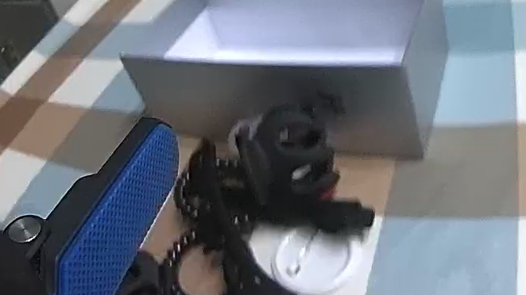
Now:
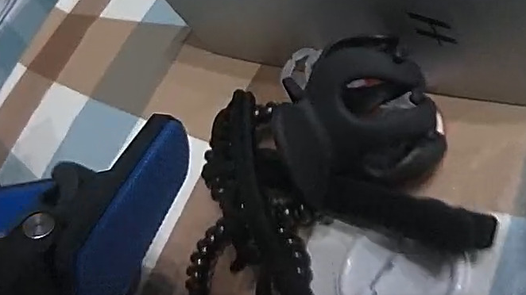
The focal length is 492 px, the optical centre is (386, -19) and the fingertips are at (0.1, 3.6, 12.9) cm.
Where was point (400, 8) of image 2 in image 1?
[313, 89]
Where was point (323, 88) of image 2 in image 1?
[266, 133]
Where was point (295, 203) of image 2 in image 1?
[242, 215]
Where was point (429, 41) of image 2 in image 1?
[329, 111]
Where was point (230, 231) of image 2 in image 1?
[200, 229]
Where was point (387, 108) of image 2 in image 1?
[307, 145]
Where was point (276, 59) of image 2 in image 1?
[214, 134]
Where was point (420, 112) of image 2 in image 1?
[326, 151]
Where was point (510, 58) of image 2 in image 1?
[377, 125]
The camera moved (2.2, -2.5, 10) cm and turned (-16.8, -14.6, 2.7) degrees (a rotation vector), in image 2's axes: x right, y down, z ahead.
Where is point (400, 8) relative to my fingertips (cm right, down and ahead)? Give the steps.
Match in image 1: (313, 89)
Lens distortion: too large to triangulate
Depth by eye: about 14.3 cm
Right of the camera = (x - centre x) * depth / focal length = (400 - 386) * 14.3 / 492 = 0.4 cm
Down from the camera = (y - centre y) * depth / focal length = (8 - (-19)) * 14.3 / 492 = 0.8 cm
Offset = (right, down, depth) - fingertips = (0.4, 0.8, 14.3) - (0.1, 3.6, 12.9) = (0.3, -2.8, 1.4) cm
Is that point where the fingertips would close? no
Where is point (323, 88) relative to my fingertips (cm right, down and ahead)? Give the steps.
Match in image 1: (266, 133)
Lens distortion: too large to triangulate
Depth by eye: about 13.6 cm
Right of the camera = (x - centre x) * depth / focal length = (323 - 386) * 13.6 / 492 = -1.7 cm
Down from the camera = (y - centre y) * depth / focal length = (88 - (-19)) * 13.6 / 492 = 3.0 cm
Offset = (right, down, depth) - fingertips = (-1.7, 3.0, 13.6) - (0.1, 3.6, 12.9) = (-1.8, -0.6, 0.7) cm
Is that point where the fingertips would close? maybe
